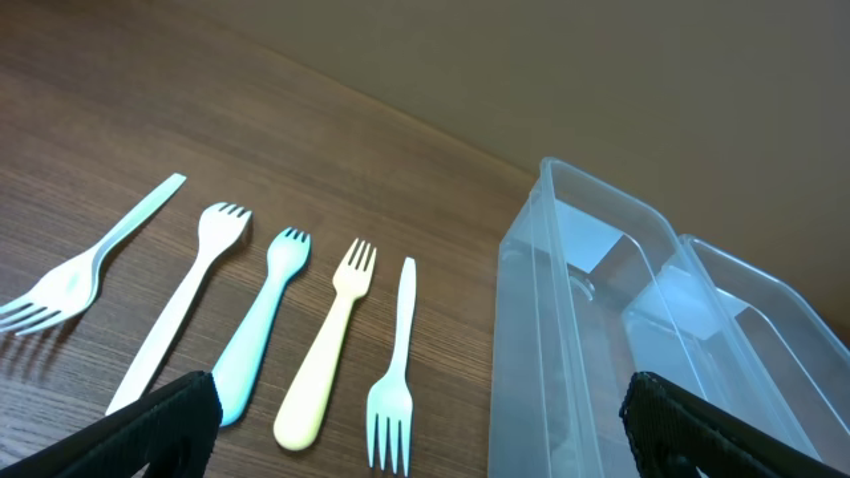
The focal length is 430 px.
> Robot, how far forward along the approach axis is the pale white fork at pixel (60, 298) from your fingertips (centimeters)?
10.9
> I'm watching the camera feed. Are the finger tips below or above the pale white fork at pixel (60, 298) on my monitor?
below
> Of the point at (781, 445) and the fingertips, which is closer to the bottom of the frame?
the point at (781, 445)
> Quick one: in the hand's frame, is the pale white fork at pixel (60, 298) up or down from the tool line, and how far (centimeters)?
down by 4.9
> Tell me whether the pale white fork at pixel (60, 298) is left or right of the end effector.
left
